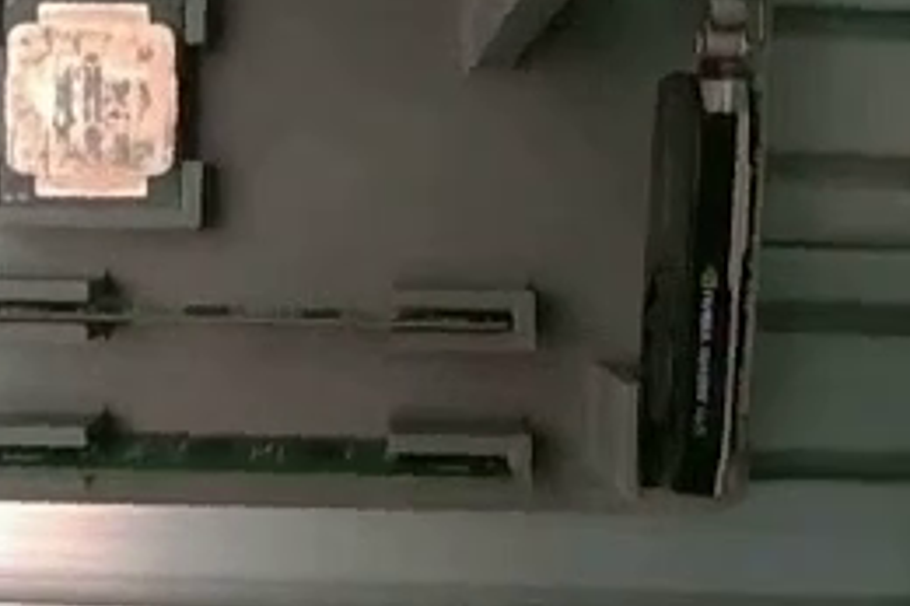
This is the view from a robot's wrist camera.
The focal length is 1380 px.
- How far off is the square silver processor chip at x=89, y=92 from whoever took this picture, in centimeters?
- Approx. 34.9cm.
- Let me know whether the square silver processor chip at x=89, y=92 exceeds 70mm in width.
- No.
